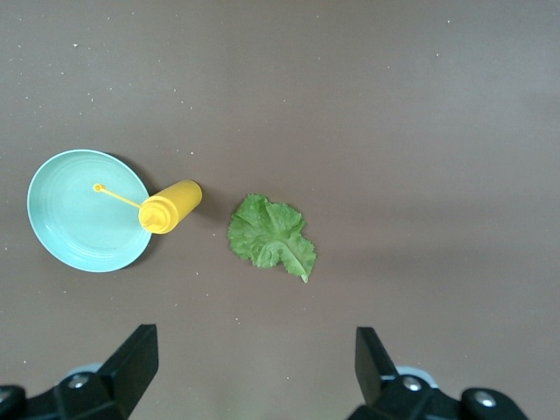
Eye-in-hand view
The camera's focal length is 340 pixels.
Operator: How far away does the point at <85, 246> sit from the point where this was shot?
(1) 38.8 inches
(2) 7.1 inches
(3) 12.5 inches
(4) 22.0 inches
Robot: (4) 22.0 inches
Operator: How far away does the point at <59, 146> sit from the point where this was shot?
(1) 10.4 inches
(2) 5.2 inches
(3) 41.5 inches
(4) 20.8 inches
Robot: (4) 20.8 inches
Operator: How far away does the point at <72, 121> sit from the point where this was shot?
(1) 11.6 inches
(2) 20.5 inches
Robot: (2) 20.5 inches
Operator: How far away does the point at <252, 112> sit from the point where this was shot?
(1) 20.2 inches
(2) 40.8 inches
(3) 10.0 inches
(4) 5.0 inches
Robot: (1) 20.2 inches
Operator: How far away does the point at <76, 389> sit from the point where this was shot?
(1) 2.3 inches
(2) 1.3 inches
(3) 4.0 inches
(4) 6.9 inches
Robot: (3) 4.0 inches
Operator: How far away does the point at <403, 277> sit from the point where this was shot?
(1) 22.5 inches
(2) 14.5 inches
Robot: (1) 22.5 inches
